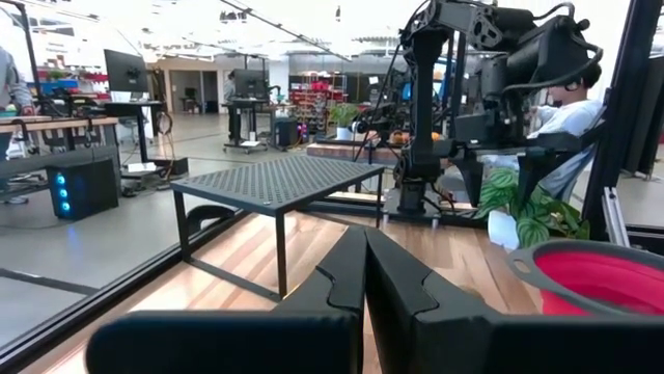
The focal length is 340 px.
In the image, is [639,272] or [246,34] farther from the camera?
[246,34]

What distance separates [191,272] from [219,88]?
488.3 cm

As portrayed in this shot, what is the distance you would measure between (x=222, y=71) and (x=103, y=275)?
3.46m

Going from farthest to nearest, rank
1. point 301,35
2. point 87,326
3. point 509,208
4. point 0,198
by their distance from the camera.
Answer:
point 301,35
point 0,198
point 509,208
point 87,326

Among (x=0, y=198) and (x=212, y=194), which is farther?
(x=0, y=198)

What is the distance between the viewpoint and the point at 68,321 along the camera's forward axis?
38.8 cm

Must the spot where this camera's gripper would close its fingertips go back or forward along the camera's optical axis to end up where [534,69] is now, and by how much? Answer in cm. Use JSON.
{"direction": "forward", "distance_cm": 28.9}

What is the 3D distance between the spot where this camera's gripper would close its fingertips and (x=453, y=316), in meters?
0.06

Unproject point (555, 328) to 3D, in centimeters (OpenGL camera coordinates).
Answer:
(2.3, -1.4, -3.5)

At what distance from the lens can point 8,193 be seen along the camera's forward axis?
3.42m

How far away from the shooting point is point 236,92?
4.71m

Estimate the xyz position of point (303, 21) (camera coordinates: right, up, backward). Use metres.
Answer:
(-0.413, 2.264, -4.493)

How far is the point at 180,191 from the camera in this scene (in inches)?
19.86

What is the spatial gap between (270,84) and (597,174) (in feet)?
15.27

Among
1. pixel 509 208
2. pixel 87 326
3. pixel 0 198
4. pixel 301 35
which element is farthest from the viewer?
pixel 301 35

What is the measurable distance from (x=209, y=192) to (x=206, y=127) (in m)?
5.00

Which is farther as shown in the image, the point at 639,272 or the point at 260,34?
the point at 260,34

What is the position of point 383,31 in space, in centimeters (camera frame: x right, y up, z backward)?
(64.9, 209.1, -442.3)

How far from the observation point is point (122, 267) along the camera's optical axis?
2.38 m

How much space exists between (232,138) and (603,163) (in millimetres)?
4649

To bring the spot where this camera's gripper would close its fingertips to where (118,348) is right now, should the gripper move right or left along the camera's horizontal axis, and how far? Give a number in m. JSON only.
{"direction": "left", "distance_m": 0.033}

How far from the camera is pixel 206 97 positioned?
496.1 centimetres

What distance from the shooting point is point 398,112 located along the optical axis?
6.983ft

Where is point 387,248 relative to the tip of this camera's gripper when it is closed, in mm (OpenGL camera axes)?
(4, 4, 23)

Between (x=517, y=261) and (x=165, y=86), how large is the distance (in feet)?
18.24

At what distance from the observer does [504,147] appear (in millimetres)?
449

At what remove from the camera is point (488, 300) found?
1.554ft
